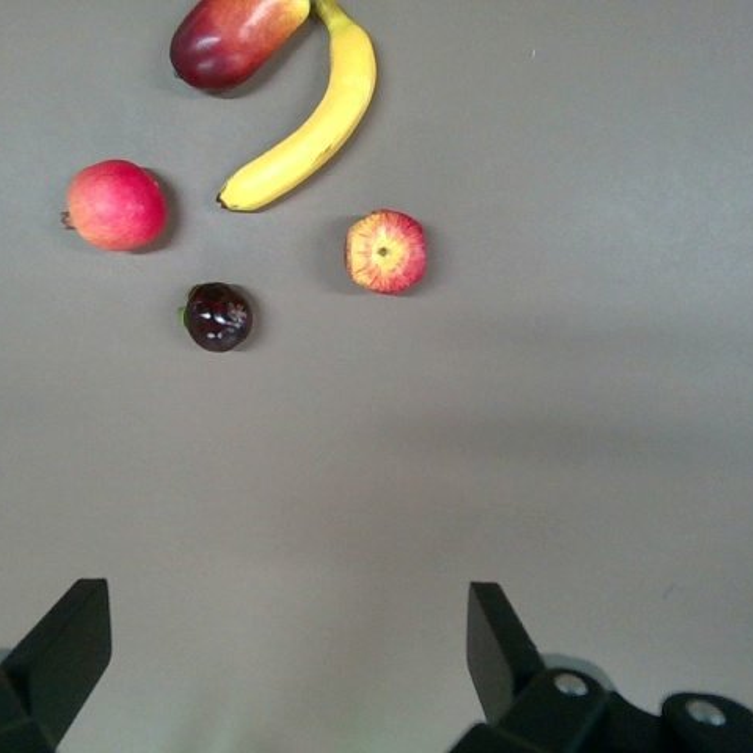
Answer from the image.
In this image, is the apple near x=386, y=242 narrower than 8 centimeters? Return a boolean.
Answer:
true
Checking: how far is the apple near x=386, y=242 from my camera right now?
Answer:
49.2 centimeters
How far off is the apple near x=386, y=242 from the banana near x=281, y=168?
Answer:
10.9 centimeters
